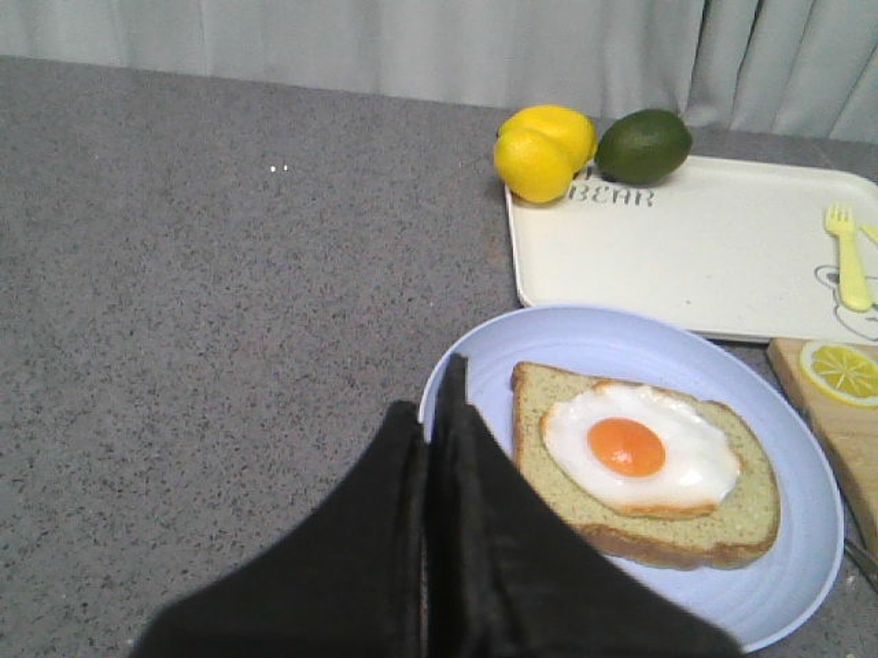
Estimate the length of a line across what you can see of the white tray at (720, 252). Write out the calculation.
True size ≈ 27.9 cm
Edge pixels: (511, 228), (836, 259)
Apparent size = √((836 − 511)² + (259 − 228)²) = 326 px
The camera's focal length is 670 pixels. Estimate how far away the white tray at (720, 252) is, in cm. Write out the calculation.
Depth = focal length × true size / apparent size = 670 × 27.9 / 326 = 57.3 cm
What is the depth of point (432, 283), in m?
0.503
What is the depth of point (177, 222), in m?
0.530
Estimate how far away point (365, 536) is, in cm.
7.5
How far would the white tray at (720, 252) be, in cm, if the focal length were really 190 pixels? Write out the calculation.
Depth = focal length × true size / apparent size = 190 × 27.9 / 326 = 16.3 cm
